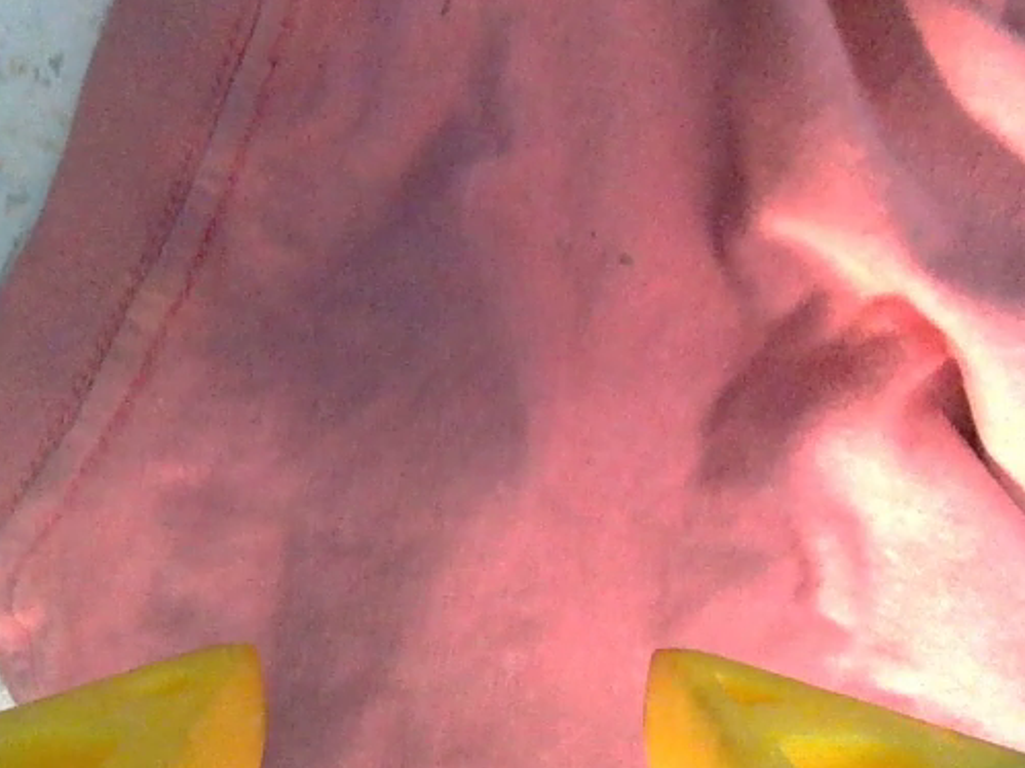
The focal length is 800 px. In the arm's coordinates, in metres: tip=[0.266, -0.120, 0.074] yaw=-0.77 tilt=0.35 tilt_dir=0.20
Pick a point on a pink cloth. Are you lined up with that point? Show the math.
Pink cloth: at (526, 296)
Spot straight below the gripper: (390, 524)
Error right in the picture ≈ 0.027 m
Error up in the picture ≈ 0.043 m
Picture right, in the arm's axes = (cos(yaw), sin(yaw)) = (cos(-0.77), sin(-0.77)) = (0.718, -0.696)
Picture up, in the arm's axes = (-sin(yaw), cos(yaw)) = (0.696, 0.718)
Move = error right · picture right + error up · picture up = 0.027 · (0.718, -0.696) + 0.043 · (0.696, 0.718) = (0.049, 0.012) m
New position = tip + move = (0.266, -0.120) + (0.049, 0.012) = (0.315, -0.108) m
Distance to move = √(0.049² + 0.012²) = 0.050 m
Lined up (within 0.02 m)? 0.050 ≥ 0.02, so no
